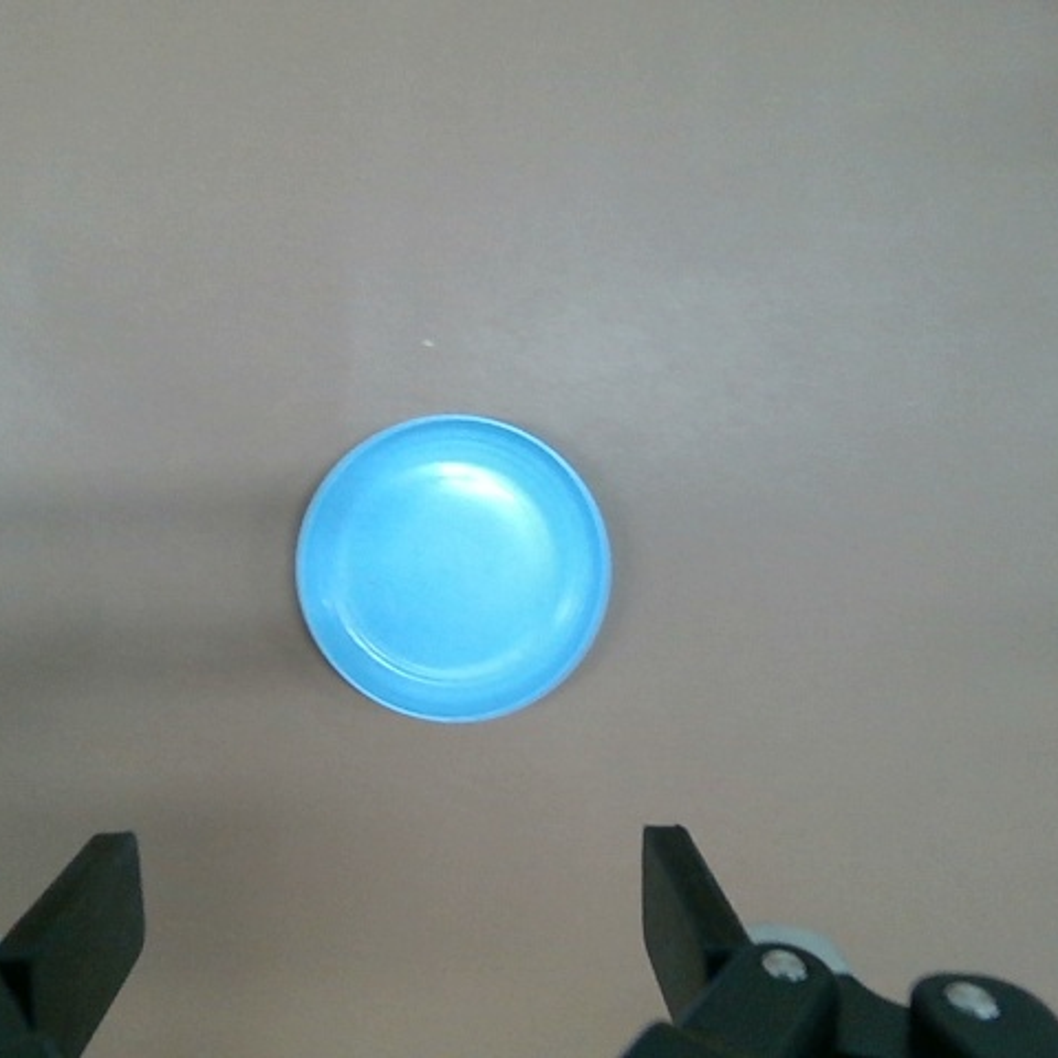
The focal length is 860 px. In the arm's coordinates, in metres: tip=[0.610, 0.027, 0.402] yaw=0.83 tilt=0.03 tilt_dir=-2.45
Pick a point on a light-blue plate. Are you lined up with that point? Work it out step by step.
Light-blue plate: at (455, 545)
Where the gripper would land: (442, 556)
Error right in the picture ≈ 0.008 m
Error up in the picture ≈ 0.006 m
Picture right, in the arm's axes = (cos(yaw), sin(yaw)) = (cos(0.83), sin(0.83)) = (0.675, 0.738)
Picture up, in the arm's axes = (-sin(yaw), cos(yaw)) = (-0.738, 0.675)
Move = error right * picture right + error up * picture up = 0.008 * (0.675, 0.738) + 0.006 * (-0.738, 0.675) = (0.001, 0.010) m
Goal = tip + move = (0.610, 0.027) + (0.001, 0.010) = (0.611, 0.037) m
Length of the move = sqrt(0.001^2 + 0.010^2) = 0.010 m
Lined up (within 0.02 m)? 0.010 < 0.02, so yes
